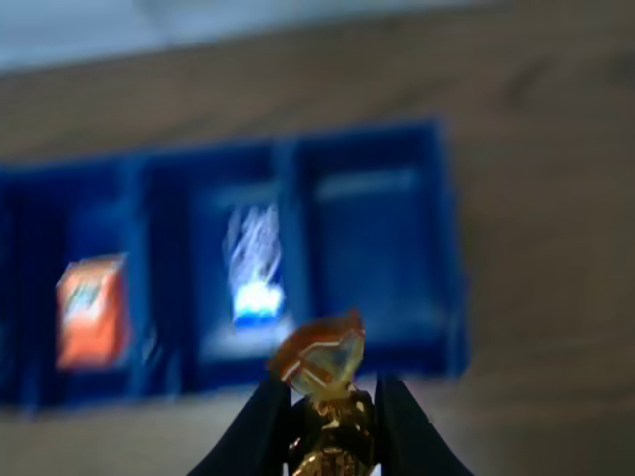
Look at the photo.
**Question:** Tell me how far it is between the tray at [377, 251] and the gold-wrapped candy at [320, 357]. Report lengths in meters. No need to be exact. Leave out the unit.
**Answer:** 0.26

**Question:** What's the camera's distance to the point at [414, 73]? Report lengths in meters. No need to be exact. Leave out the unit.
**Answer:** 0.36

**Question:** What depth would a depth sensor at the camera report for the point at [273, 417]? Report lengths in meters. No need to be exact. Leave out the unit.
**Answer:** 0.07

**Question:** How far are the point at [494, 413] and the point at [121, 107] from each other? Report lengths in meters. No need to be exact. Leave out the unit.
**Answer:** 0.39

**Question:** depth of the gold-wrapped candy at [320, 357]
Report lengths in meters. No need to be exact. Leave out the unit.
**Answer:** 0.08

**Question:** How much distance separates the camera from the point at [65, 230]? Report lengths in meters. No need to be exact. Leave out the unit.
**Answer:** 0.34

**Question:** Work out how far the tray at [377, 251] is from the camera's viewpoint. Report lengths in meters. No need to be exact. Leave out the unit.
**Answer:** 0.34

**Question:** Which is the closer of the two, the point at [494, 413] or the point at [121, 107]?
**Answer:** point at [494, 413]

